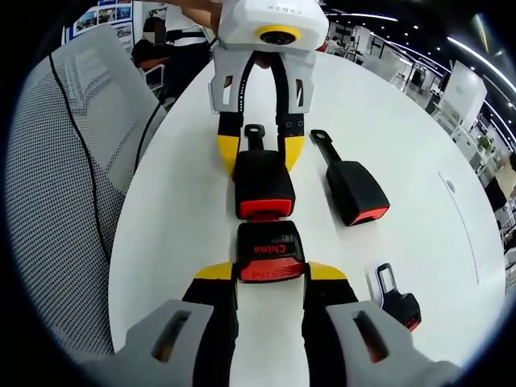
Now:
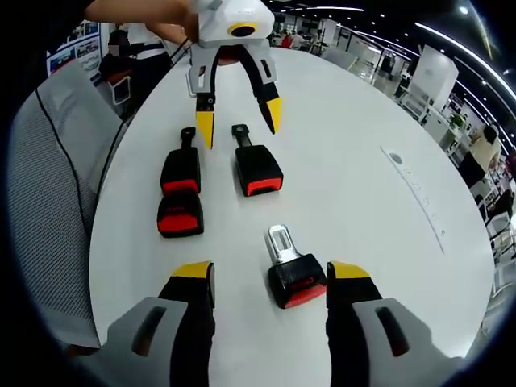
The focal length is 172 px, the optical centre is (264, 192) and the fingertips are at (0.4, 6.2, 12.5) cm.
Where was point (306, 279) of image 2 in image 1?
[410, 319]
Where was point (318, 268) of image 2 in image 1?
[418, 309]
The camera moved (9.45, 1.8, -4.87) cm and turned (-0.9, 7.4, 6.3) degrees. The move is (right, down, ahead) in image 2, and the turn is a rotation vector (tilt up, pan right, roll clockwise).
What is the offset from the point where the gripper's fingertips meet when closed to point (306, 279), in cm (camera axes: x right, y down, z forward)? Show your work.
In image 1: (410, 319)
Lens distortion: too large to triangulate
Depth ≈ 13.8 cm
Right of the camera ≈ 3.9 cm
Down from the camera ≈ 7.8 cm
From the fingertips = (right, down, depth) − fingertips = (3.9, 7.8, 13.8) − (0.4, 6.2, 12.5) = (3.5, 1.6, 1.3) cm
Between the fingers? maybe
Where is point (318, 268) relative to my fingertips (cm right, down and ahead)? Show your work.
In image 1: (418, 309)
Lens distortion: too large to triangulate
Depth ≈ 14.6 cm
Right of the camera ≈ 5.1 cm
Down from the camera ≈ 7.2 cm
From the fingertips = (right, down, depth) − fingertips = (5.1, 7.2, 14.6) − (0.4, 6.2, 12.5) = (4.7, 1.0, 2.1) cm
Between the fingers? no
